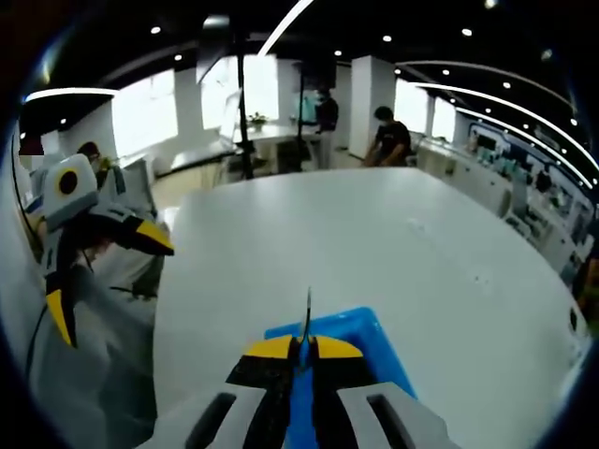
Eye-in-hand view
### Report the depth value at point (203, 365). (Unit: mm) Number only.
191

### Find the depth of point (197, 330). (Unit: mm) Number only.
230

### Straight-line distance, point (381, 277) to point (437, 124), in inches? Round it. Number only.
245

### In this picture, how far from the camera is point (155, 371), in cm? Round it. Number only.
16

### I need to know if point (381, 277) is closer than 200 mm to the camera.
nope

